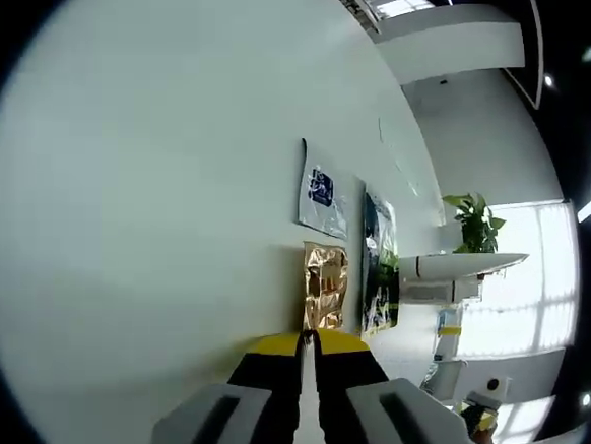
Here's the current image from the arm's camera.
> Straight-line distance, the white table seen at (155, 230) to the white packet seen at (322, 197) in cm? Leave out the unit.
11.2
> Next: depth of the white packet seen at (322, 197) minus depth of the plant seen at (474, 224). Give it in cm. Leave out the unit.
-58.9
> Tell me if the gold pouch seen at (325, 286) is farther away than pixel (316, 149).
Nope
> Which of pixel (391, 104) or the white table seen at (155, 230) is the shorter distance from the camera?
white table seen at (155, 230)
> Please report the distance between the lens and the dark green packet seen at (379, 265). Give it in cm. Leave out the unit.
20.4
